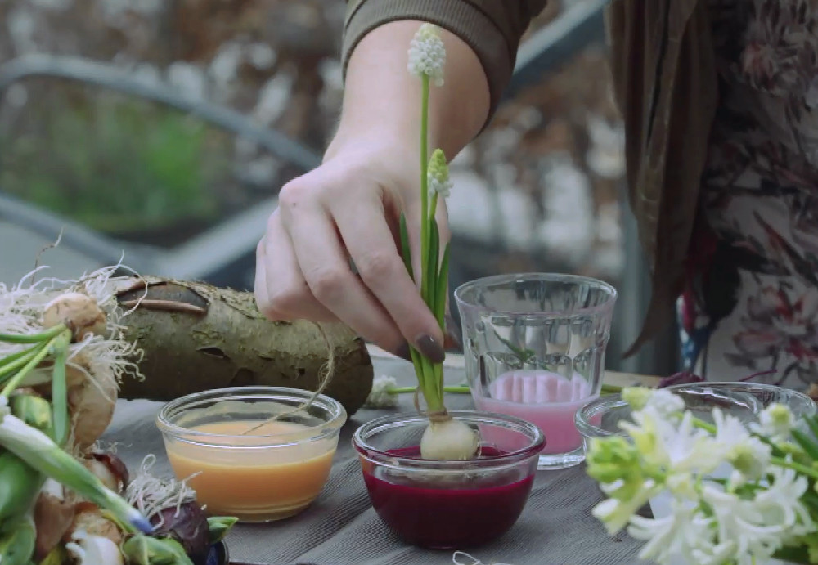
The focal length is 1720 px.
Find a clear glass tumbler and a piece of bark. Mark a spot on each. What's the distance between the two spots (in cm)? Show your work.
Clear glass tumbler: pixel (537, 352), depth ≈ 85.9 cm
Piece of bark: pixel (230, 343), depth ≈ 90.8 cm
Difference in the image plane ≈ 15.8 cm
Depth difference = 90.8 - 85.9 = 4.9 cm
Distance = √(difference in the image plane² + depth difference²) = √(15.8² + 4.9²) = 16.5 cm
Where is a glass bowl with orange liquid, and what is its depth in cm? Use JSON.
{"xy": [253, 449], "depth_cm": 77.3}
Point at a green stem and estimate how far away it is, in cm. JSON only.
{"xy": [424, 186], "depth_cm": 74.4}
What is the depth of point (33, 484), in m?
0.590
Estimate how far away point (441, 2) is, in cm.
87.4
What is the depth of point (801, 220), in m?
0.919
